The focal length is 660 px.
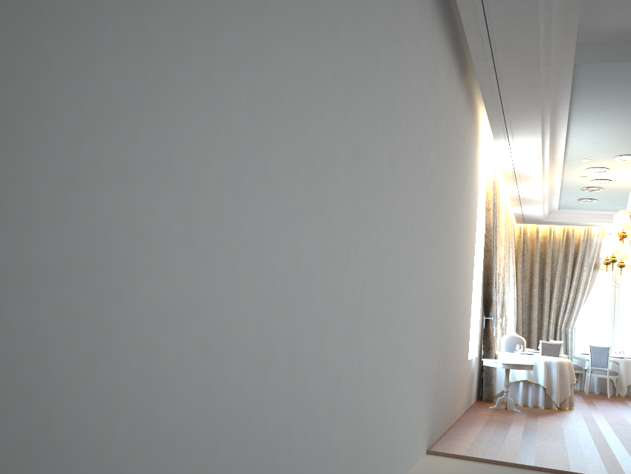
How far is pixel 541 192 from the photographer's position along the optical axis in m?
13.2

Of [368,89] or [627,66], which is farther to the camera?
[627,66]

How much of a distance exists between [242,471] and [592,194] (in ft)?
44.0

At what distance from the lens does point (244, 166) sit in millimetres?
2429

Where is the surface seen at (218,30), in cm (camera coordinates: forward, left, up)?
(220, 32, 69)

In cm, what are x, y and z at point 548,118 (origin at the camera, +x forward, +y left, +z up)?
(881, -312, 158)

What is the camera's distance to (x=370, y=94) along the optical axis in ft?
13.2

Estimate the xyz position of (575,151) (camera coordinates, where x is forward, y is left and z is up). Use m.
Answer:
(11.01, -4.36, 1.43)

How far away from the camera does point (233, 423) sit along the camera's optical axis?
243cm

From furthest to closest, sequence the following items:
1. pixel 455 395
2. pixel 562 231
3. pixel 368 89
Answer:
1. pixel 562 231
2. pixel 455 395
3. pixel 368 89

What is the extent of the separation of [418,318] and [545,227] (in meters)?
12.7

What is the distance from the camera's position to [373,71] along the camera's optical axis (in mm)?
4069

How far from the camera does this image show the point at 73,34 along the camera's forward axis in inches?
61.0

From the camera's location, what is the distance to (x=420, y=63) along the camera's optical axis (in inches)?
214

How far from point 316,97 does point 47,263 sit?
6.19 feet

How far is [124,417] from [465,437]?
6.45 m

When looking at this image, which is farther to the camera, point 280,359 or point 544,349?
point 544,349

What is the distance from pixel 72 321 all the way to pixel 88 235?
8.4 inches

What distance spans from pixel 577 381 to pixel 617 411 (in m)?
3.70

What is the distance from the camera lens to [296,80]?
2883mm

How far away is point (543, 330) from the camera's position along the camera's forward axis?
663 inches

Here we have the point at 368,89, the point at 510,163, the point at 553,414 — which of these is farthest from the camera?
the point at 510,163

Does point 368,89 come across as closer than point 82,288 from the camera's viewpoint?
No
